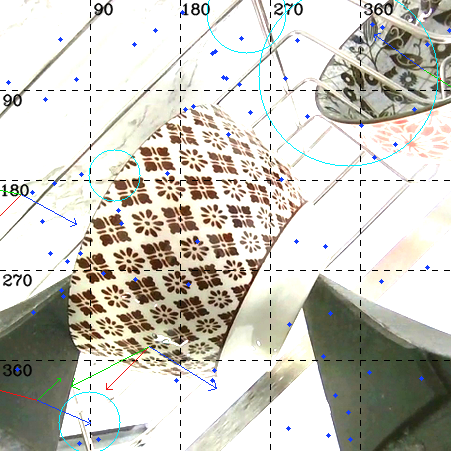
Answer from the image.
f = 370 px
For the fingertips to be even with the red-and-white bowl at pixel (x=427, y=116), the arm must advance 1.8 centimetres.
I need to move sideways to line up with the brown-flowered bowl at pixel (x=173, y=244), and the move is 0.5 centimetres to the left.
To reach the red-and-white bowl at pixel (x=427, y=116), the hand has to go right.
